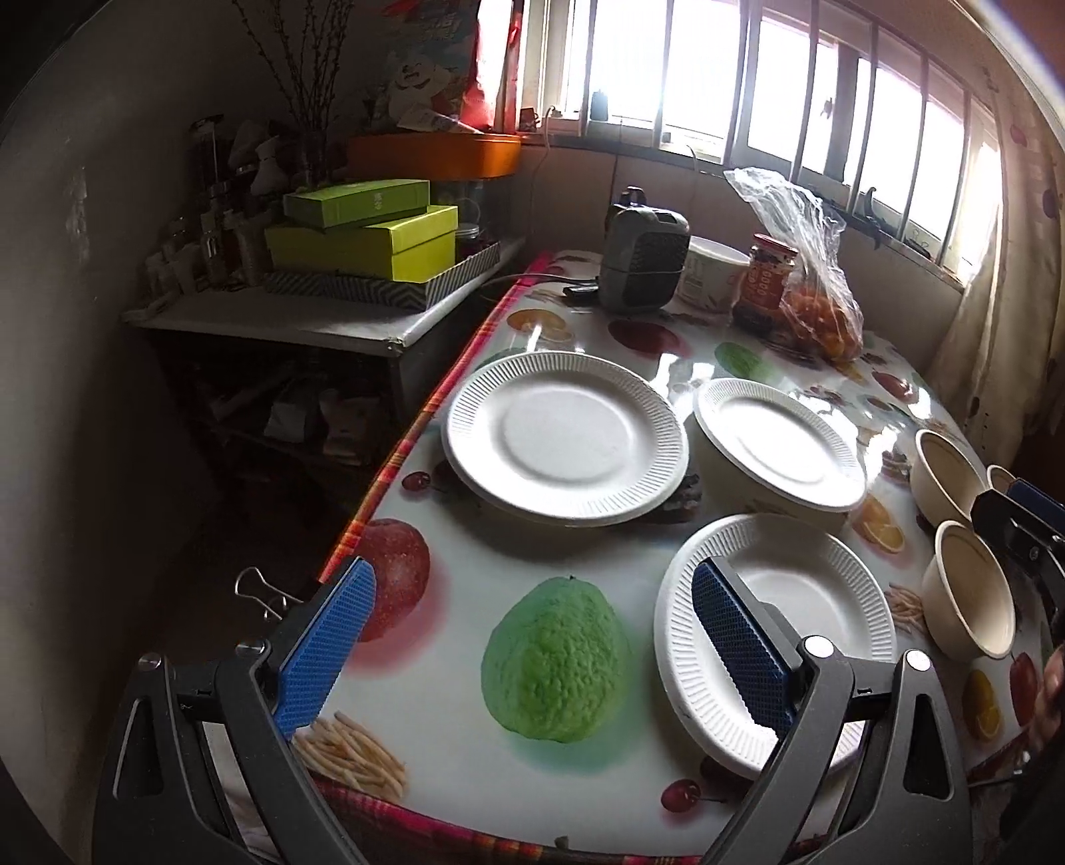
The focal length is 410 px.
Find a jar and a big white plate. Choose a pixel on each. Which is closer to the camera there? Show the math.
Jar: at (756, 311), depth ≈ 47.5 cm
Big white plate: at (560, 436), depth ≈ 29.6 cm
Compare the depths: 29.6 < 47.5
Closer: big white plate
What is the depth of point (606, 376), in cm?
33.8
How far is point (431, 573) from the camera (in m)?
0.215
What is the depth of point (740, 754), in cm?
13.0
